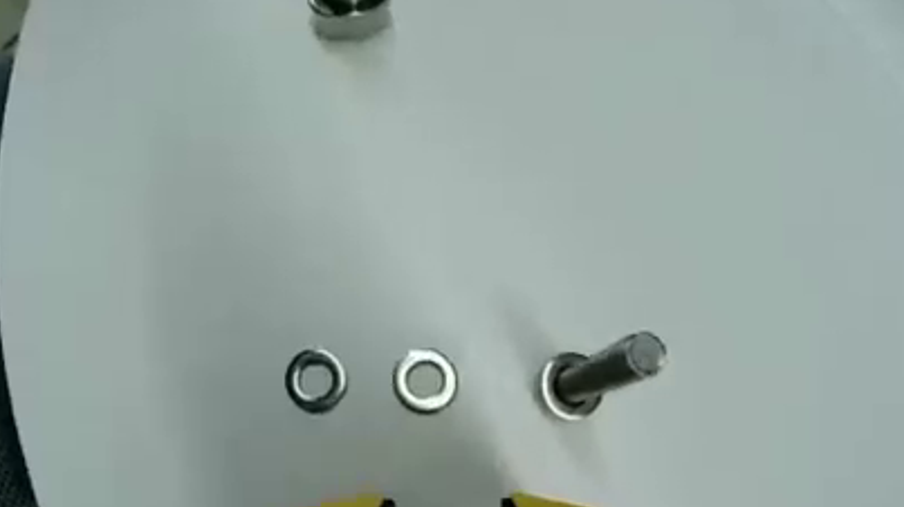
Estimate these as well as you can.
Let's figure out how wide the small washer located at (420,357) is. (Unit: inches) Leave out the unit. 0.7
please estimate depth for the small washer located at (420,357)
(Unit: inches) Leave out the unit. 5.6
